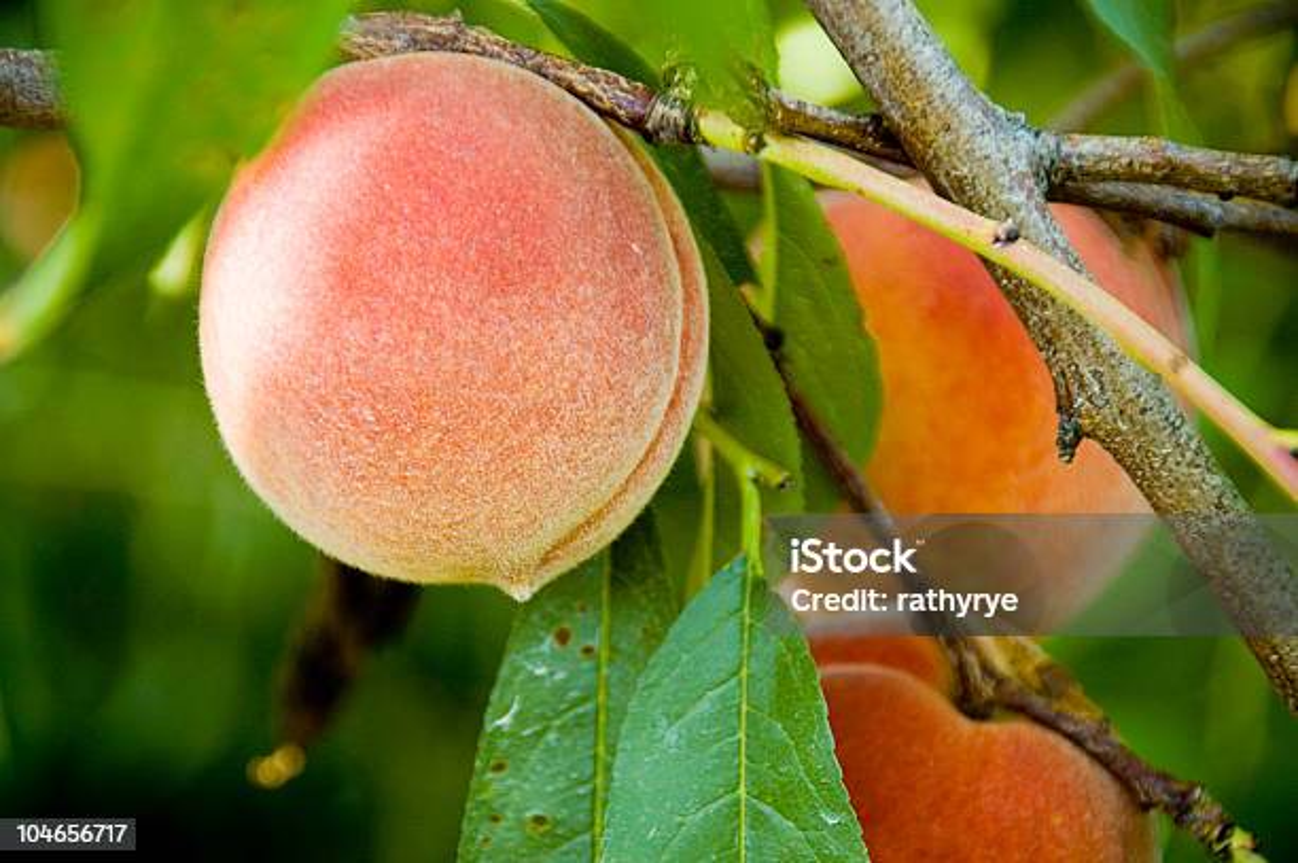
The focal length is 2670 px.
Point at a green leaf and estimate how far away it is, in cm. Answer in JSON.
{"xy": [817, 323], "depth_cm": 43.2}
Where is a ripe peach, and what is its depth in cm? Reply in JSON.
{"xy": [450, 325], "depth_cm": 34.0}
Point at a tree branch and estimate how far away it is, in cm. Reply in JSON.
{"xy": [1099, 170], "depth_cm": 35.4}
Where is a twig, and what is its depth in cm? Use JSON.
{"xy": [541, 64], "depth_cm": 37.3}
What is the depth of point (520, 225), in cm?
34.5
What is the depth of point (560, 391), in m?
0.348
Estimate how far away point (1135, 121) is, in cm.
56.8
